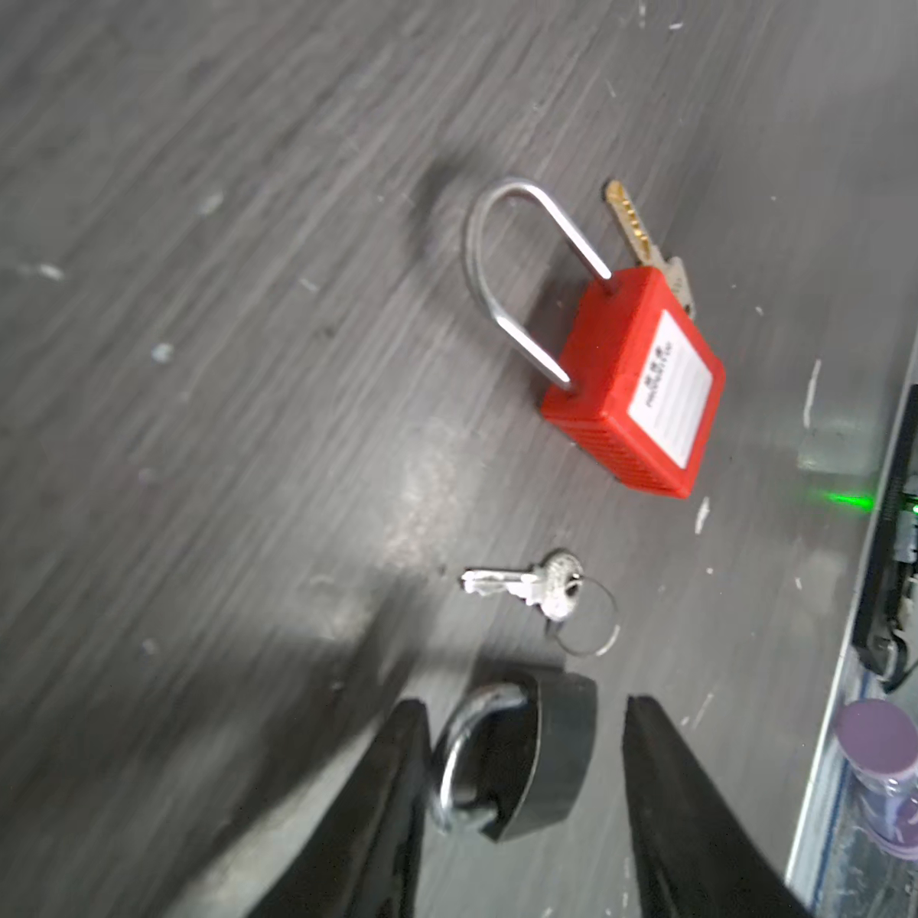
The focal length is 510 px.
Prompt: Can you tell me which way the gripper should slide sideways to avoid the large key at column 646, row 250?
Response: Left

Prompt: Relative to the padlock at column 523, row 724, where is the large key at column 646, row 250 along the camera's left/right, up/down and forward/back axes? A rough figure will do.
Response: Right by 35 mm, then up by 110 mm, then forward by 34 mm

